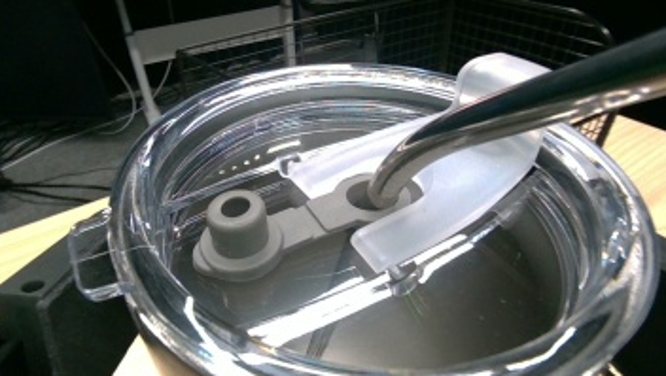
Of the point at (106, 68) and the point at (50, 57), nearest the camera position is the point at (50, 57).
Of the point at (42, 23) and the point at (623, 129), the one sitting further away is the point at (42, 23).
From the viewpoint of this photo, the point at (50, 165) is 1.63 m away.
